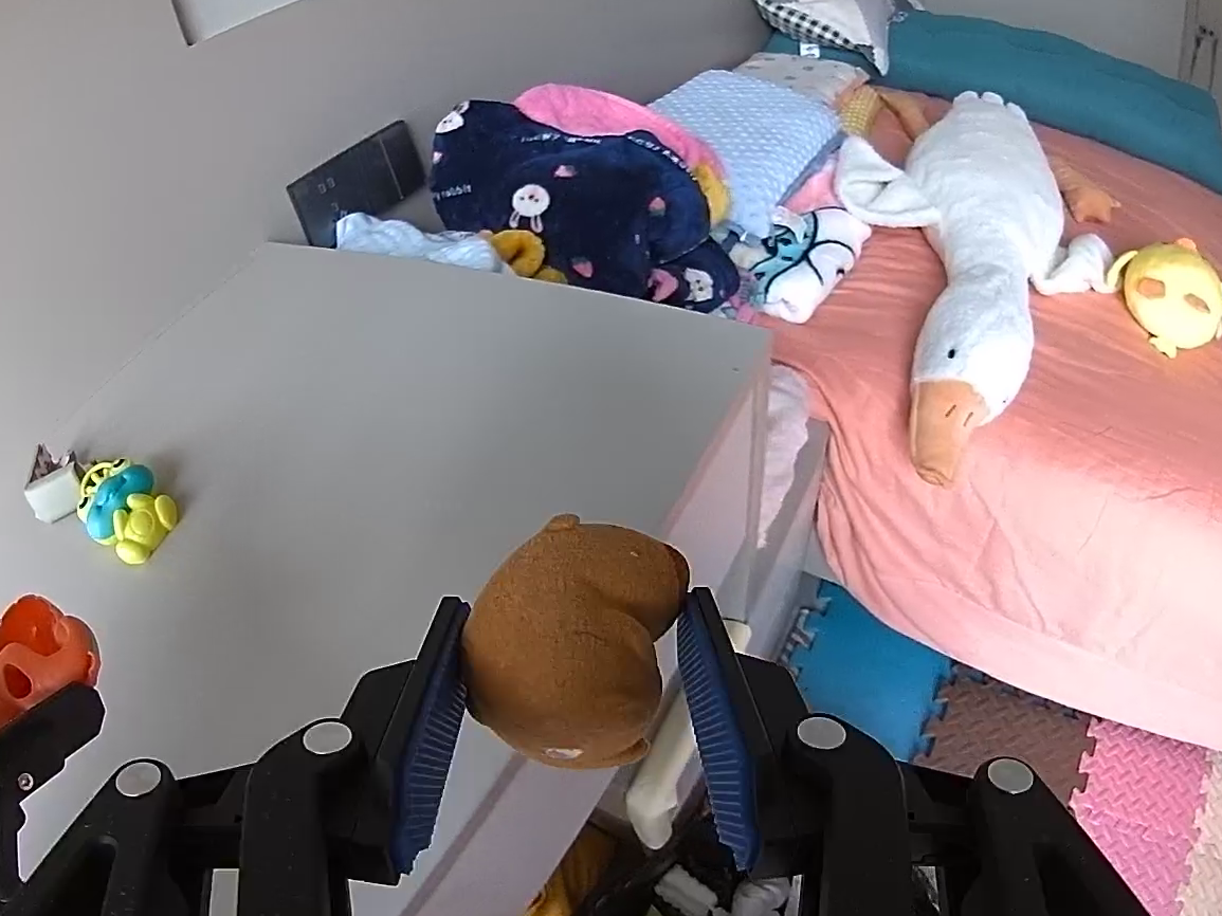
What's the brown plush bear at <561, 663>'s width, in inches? 1.3 inches
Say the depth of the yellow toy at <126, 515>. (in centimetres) 30.1 centimetres
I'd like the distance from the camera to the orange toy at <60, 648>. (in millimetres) 139 millimetres
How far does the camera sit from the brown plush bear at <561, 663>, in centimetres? 10.0 centimetres
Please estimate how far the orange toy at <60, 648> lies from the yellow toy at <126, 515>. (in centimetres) 19.1 centimetres
